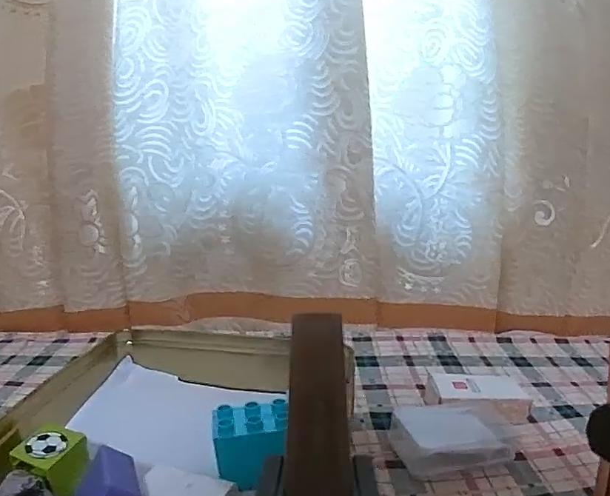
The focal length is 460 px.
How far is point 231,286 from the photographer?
513mm

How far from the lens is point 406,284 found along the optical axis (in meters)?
0.504

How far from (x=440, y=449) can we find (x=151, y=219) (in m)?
0.365

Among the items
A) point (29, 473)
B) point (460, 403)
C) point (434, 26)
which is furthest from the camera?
point (434, 26)

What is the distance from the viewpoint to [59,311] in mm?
483

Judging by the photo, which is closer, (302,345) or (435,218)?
(302,345)

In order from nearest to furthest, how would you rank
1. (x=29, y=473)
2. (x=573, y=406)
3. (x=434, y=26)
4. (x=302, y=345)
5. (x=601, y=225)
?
(x=302, y=345)
(x=29, y=473)
(x=573, y=406)
(x=434, y=26)
(x=601, y=225)

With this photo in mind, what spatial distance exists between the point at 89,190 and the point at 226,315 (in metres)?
0.212

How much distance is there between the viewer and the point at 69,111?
424 mm

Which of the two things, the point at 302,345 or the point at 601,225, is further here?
the point at 601,225

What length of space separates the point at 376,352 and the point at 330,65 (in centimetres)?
29.4

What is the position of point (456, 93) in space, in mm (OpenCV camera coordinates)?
(154, -170, 443)

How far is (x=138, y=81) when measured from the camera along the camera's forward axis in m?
0.420

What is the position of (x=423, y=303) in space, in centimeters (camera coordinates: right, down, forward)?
(13.7, 6.2, 50.8)

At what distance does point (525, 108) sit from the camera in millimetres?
461

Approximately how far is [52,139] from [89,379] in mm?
277

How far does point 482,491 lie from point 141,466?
0.212 metres

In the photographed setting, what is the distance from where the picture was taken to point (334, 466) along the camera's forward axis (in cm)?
9.6

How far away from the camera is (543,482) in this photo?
23.4cm

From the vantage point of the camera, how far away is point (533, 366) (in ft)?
1.367

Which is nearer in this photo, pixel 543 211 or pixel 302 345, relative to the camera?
pixel 302 345

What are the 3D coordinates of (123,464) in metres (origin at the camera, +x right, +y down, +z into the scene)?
(-0.092, 0.103, 0.194)

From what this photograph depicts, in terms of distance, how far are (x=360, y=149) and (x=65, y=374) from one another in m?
0.339
